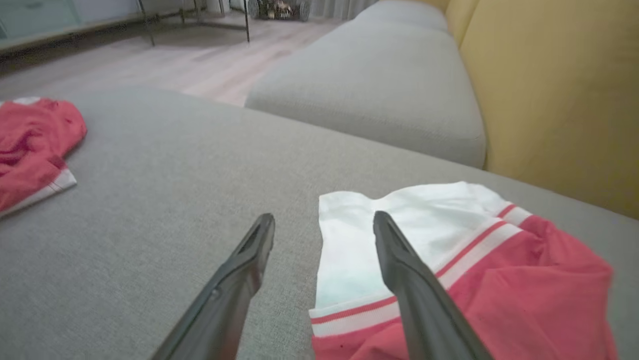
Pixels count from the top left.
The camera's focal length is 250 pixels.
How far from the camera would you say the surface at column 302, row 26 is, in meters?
2.78 m.
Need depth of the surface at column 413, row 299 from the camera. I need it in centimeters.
7 cm.
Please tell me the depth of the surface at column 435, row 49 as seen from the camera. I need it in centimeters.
90 cm.
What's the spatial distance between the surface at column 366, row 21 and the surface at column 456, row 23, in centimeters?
60 cm.
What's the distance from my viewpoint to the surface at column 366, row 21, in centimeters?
119 cm.
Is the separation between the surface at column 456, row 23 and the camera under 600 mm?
No.
